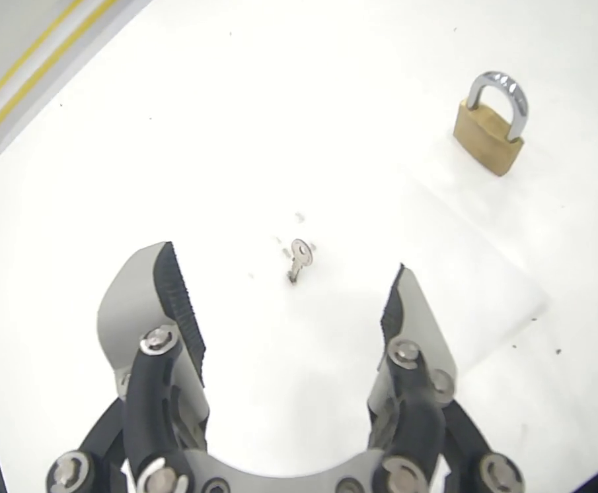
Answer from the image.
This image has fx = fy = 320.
Looking through the camera, the spot at pixel (6, 13) is about 144 centimeters away.
Comparing the spot at pixel (448, 33) with the spot at pixel (226, 408), the nearer to the camera is the spot at pixel (226, 408).
The spot at pixel (342, 123) lies at roughly 25 centimeters from the camera.
Of the two, the spot at pixel (13, 420) and the spot at pixel (341, 268), the farther is the spot at pixel (13, 420).
In camera coordinates, the spot at pixel (49, 400) has a depth of 25 centimeters.
